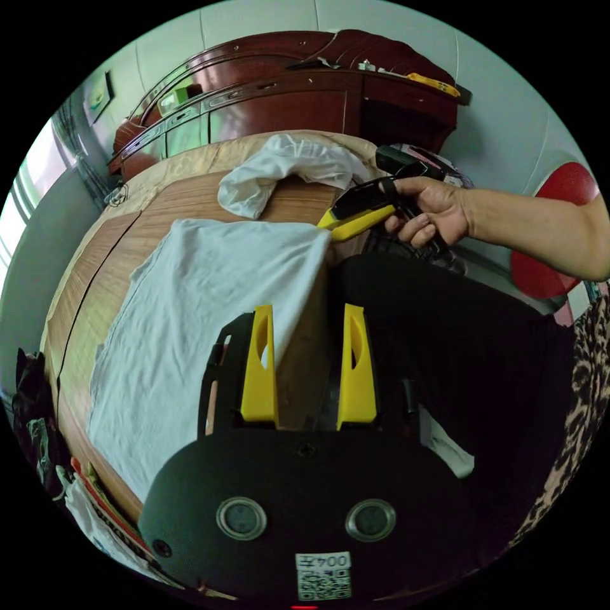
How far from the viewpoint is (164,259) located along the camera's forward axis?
0.304m

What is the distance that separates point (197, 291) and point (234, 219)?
19.5 centimetres

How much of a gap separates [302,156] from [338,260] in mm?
250

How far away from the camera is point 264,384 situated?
0.232 feet

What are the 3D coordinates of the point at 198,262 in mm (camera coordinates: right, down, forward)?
(-197, -86, 281)

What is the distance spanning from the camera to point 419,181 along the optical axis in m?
0.162

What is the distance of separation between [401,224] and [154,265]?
0.477 meters

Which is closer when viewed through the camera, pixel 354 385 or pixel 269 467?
pixel 269 467

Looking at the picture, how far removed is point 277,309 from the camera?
0.230 meters

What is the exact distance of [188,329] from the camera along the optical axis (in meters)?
0.232

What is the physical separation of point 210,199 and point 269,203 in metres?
0.211

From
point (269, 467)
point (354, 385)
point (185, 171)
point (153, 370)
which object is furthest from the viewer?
point (185, 171)

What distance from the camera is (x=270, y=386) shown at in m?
0.070

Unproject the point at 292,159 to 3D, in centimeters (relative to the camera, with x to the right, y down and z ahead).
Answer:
(-3.2, -32.0, 30.0)

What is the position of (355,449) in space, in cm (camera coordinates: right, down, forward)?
(1.5, 4.4, 4.5)

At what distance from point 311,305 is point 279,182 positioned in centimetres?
35.5

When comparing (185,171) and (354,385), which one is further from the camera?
(185,171)

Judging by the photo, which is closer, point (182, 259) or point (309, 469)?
point (309, 469)

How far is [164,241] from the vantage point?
12.97 inches

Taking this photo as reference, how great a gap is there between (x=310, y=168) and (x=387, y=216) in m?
0.240

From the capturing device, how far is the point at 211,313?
0.784 feet

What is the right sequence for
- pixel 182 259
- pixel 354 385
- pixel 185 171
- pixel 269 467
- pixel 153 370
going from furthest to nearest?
1. pixel 185 171
2. pixel 182 259
3. pixel 153 370
4. pixel 354 385
5. pixel 269 467

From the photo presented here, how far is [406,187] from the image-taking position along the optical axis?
0.558 feet
